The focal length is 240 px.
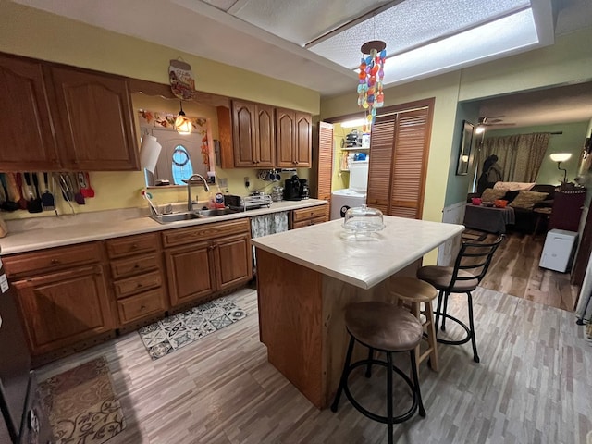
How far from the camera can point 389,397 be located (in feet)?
3.70

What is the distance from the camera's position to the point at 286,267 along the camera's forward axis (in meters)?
1.47

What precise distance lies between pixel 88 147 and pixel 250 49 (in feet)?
5.42

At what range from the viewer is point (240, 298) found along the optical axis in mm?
2682

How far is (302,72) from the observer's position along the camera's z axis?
2869 mm

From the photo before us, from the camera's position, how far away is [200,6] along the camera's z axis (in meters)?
1.59

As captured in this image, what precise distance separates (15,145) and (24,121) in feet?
0.59

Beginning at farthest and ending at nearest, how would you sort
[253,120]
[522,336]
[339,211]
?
[339,211], [253,120], [522,336]

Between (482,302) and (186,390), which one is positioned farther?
(482,302)

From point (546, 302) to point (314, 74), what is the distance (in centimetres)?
356

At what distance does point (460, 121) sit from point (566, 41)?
933 mm

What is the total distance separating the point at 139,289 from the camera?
2.07 m

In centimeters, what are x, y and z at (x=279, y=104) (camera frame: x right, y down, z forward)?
(-21, -154, 316)

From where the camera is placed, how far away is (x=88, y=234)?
183 cm

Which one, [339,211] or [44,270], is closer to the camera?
[44,270]

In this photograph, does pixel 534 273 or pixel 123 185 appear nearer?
pixel 123 185

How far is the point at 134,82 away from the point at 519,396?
3683 millimetres

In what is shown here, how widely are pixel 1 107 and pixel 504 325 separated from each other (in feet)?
13.9

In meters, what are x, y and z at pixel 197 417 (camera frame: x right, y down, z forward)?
(-0.57, 1.13, 1.40)

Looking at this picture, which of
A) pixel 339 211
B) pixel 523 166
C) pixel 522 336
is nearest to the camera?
pixel 522 336

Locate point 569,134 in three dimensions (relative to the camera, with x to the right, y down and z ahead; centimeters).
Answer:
(644, -206, 569)

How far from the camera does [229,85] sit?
105 inches

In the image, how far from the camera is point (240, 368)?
175 cm
